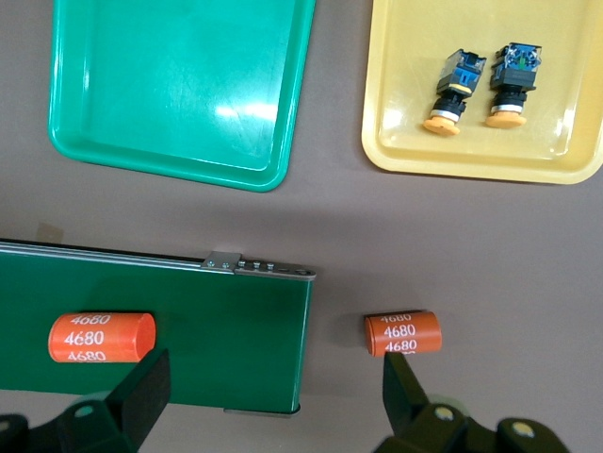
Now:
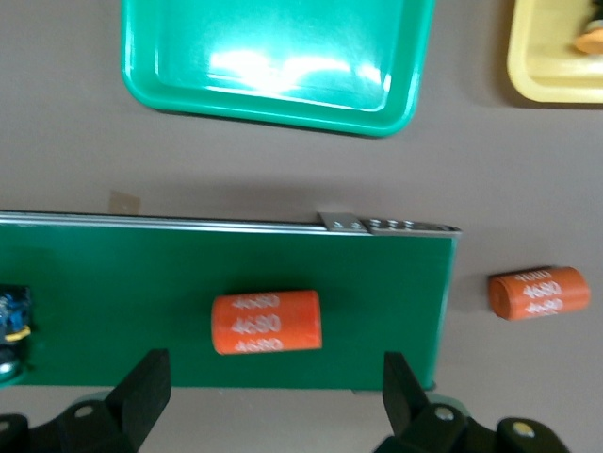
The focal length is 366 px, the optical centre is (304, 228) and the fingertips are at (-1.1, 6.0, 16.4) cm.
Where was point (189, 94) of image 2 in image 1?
[106, 150]
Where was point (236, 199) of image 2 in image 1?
[144, 236]
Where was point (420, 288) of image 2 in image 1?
[279, 322]
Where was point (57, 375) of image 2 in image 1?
out of view
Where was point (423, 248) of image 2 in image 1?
[280, 288]
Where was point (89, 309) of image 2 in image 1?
out of view
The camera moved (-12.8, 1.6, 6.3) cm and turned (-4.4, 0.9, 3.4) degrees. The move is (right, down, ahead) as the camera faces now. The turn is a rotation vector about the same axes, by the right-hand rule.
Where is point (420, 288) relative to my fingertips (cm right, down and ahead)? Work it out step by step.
Match in image 1: (279, 322)
Lens distortion: small
Without the rotation = (279, 322) rotated by (4.4, -0.9, -3.4) degrees = (278, 294)
Parallax in x = 278 − 420 = -142 px
Pixels from centre = 278 − 304 = -26 px
Depth = (focal length × move right − pixels from centre × move ahead) ÷ parallax = (366 × (-12.8) − (-26) × 6.3) ÷ (-142) = (-4684.8 − (-163.8)) ÷ (-142) = -4521 ÷ (-142) = 31.8 cm
Right of the camera = (x − centre x) × depth ÷ focal length = (420 − 304) × 31.8 ÷ 366 = 10.1 cm
Down from the camera = (y − centre y) × depth ÷ focal length = (288 − 228) × 31.8 ÷ 366 = 5.2 cm
Offset = (right, down, depth) − fingertips = (10.1, 5.2, 31.8) − (-1.1, 6.0, 16.4) = (11.2, -0.8, 15.4) cm
Is that point where the fingertips would close? no
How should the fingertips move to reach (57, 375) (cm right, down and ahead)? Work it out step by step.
Match in image 1: out of view, so can't triangulate
Depth ≈ 31.5 cm
Right of the camera ≈ -21.5 cm
Down from the camera ≈ 12.8 cm
Offset = (right, down, depth) − fingertips = (-21.5, 12.8, 31.5) − (-1.1, 6.0, 16.4) = (-20.4, 6.8, 15.1) cm
Is that point where the fingertips would close? no
